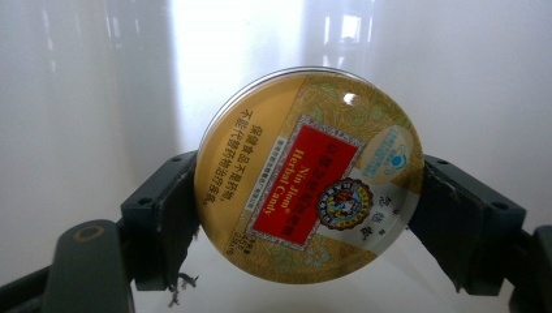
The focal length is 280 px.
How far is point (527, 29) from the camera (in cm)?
18.5
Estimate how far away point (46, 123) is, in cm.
16.8
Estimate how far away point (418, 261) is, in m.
0.237
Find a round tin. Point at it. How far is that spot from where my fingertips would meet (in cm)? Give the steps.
Where the fingertips would meet: pixel (297, 172), depth ~ 11.2 cm
Round tin: pixel (309, 171), depth ~ 7.9 cm
Ahead = object depth - fingertip depth = 7.9 - 11.2 = -3.3 cm
Right of the fingertips ~ 0.1 cm
Down from the fingertips ~ -0.2 cm
Straight-line distance = sqrt(ahead**2 + right**2 + down**2) = sqrt((-3.3)**2 + 0.1**2 + (-0.2)**2) = 3.3 cm
